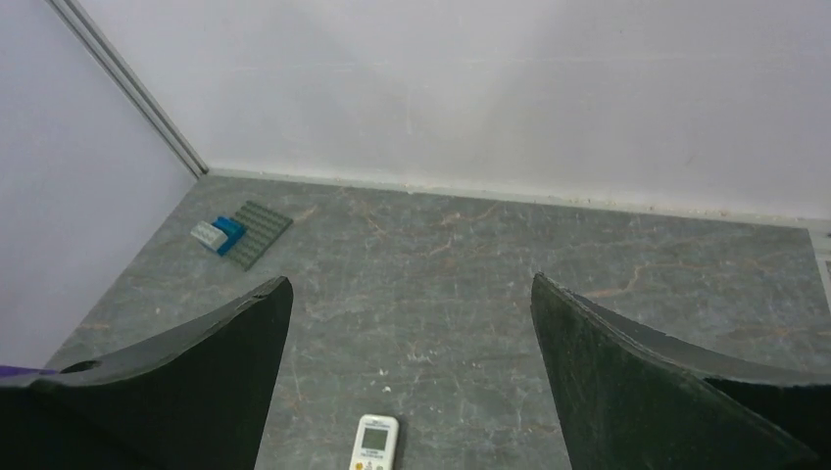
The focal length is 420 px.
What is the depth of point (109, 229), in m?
0.829
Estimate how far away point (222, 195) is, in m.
0.896
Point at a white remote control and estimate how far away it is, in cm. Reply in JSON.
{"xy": [373, 450], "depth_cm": 49.3}
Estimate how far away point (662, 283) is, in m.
0.565
